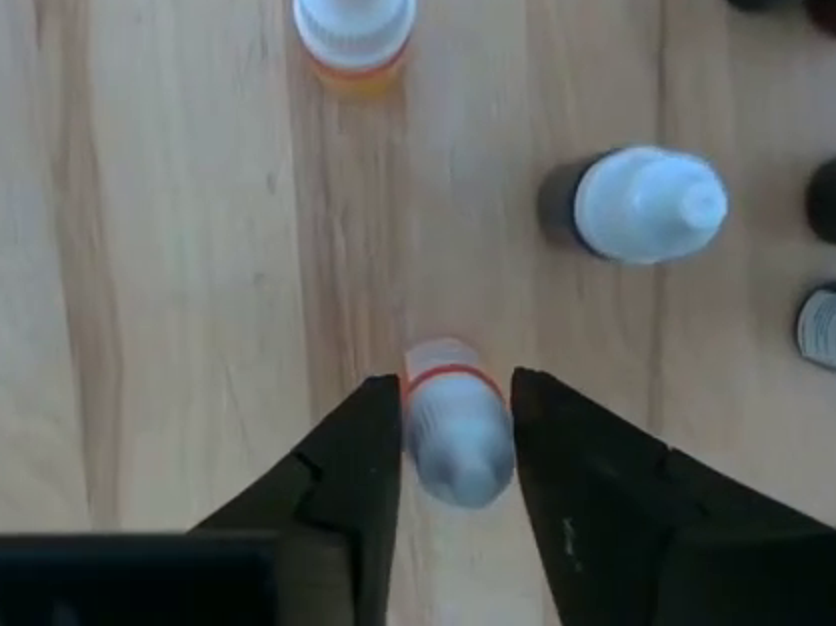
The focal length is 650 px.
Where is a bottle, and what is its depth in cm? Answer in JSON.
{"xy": [633, 205], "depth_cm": 8.6}
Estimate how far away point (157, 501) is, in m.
0.131
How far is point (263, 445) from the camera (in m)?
0.130
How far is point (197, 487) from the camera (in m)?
0.131
